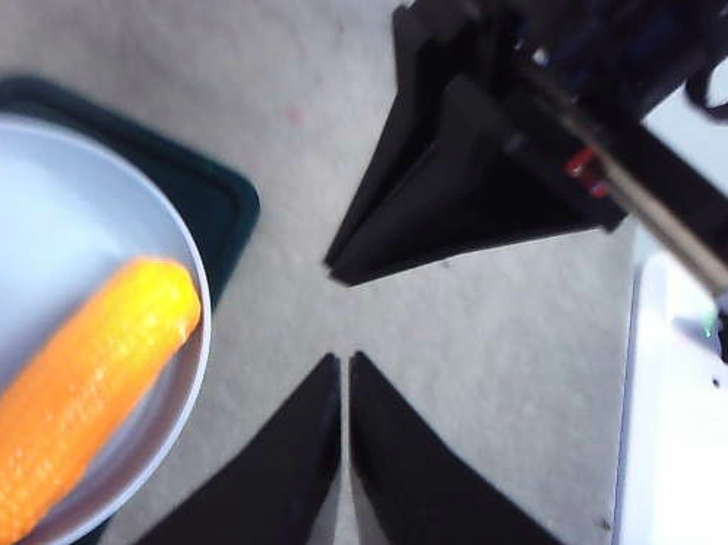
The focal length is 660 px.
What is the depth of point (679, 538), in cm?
36.4
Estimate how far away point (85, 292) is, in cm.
32.8
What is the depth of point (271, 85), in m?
0.43
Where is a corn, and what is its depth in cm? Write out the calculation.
Position in the image: (72, 408)
Edges: (17, 377), (105, 443)
Span in pixels = sqrt((105 - 17)^2 + (443 - 377)^2) = 110 px
Physical span ≈ 4.5 cm
Distance from the camera = focal length * physical span / span in pixels = 660 * 4.5 / 110 = 27.0 cm
